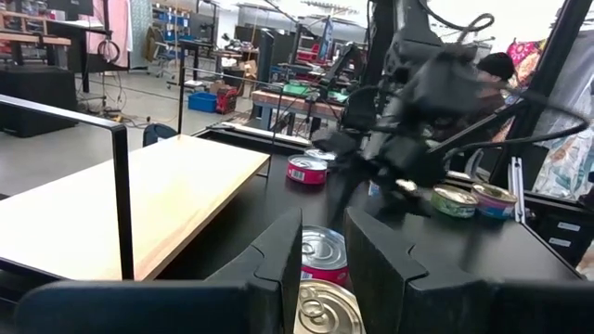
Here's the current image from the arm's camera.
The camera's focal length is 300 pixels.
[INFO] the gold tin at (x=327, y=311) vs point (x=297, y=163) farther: point (x=297, y=163)
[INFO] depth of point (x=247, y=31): 3.77 m
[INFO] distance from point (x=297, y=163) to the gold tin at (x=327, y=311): 0.39 m
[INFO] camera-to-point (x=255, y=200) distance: 0.51 m
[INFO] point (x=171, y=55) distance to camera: 4.14 m
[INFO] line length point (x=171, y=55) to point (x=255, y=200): 4.33 m
